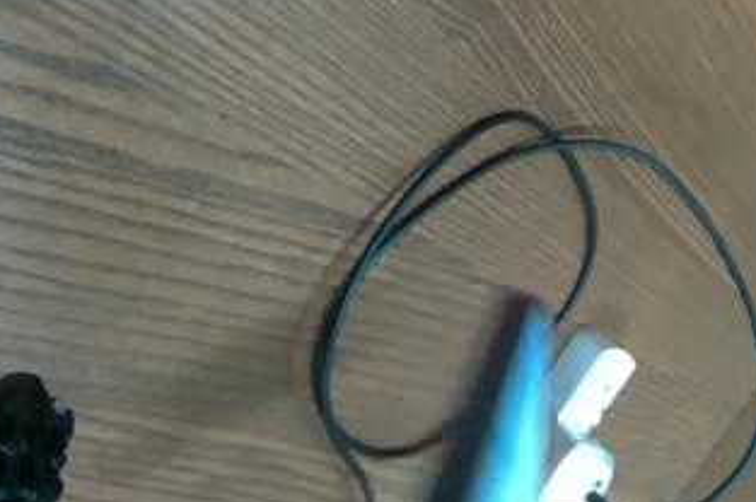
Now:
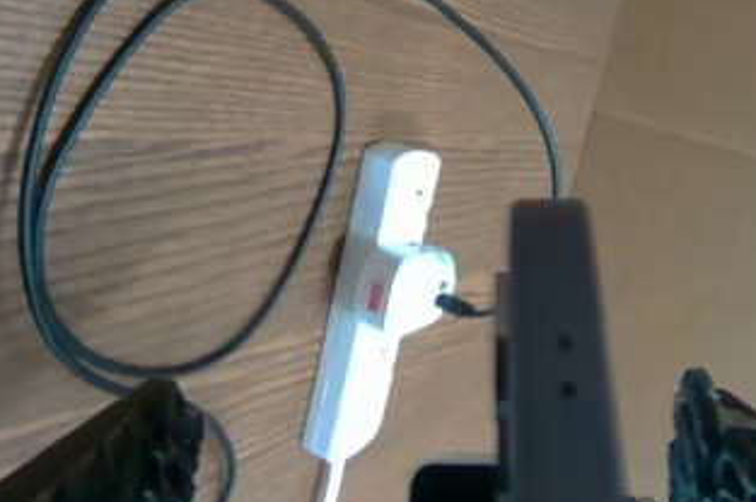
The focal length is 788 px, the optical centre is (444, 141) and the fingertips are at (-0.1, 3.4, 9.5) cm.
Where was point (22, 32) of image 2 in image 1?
[419, 136]
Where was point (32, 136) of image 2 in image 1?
[388, 215]
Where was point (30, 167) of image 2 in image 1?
[378, 236]
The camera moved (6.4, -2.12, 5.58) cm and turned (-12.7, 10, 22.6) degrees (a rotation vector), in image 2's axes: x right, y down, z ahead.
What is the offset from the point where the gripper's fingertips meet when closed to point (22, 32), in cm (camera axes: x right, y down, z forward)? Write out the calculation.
In image 1: (419, 136)
Lens distortion: small
Corrected for the turn = (419, 136) rotated by (12.7, -10, -22.6) degrees = (245, -1)
Disparity in x = 245 - 22 = 223 px
Pixels from centre = 245 - 444 = -199 px
Depth = (focal length * move right - pixels from centre * move ahead) / disparity = (788 * 6.4 - (-199) * 5.58) / 223 = (5043.2 - (-1110.42)) / 223 = 6153.62 / 223 = 27.6 cm
Right of the camera = (x - centre x) * depth / focal length = (22 - 444) * 27.6 / 788 = -14.8 cm
Down from the camera = (y - centre y) * depth / focal length = (32 - 141) * 27.6 / 788 = -3.8 cm
Offset = (right, down, depth) - fingertips = (-14.8, -3.8, 27.6) - (-0.1, 3.4, 9.5) = (-14.7, -7.2, 18.1) cm
Would closing now pinch that exact spot? no
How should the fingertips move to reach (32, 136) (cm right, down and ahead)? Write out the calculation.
In image 1: (388, 215)
Lens distortion: small
Corrected for the turn = (388, 215) rotated by (12.7, -10, -22.6) degrees = (249, 87)
Disparity in x = 249 - 32 = 217 px
Pixels from centre = 249 - 444 = -195 px
Depth = (focal length * move right - pixels from centre * move ahead) / disparity = (788 * 6.4 - (-195) * 5.58) / 217 = (5043.2 - (-1088.1)) / 217 = 6131.3 / 217 = 28.3 cm
Right of the camera ≈ -15.0 cm
Down from the camera ≈ -0.2 cm
Offset = (right, down, depth) - fingertips = (-15.0, -0.2, 28.3) - (-0.1, 3.4, 9.5) = (-14.9, -3.6, 18.8) cm
Would closing now pinch that exact spot? no
